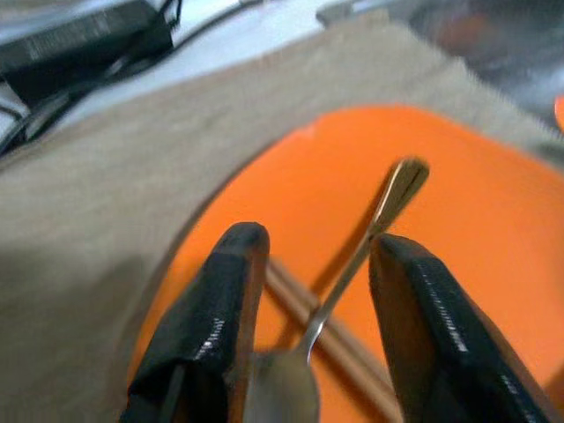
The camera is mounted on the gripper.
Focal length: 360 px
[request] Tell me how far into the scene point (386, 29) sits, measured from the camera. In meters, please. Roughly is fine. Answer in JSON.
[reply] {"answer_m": 0.30}
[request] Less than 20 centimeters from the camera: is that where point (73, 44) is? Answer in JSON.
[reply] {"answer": false}
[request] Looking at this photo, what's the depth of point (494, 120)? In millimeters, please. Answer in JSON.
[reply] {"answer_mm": 226}
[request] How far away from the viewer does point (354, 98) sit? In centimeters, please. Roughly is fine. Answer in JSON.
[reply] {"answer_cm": 25}
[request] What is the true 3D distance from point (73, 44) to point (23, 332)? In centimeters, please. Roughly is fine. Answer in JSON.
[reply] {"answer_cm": 23}
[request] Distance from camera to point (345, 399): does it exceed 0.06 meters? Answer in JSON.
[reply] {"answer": true}
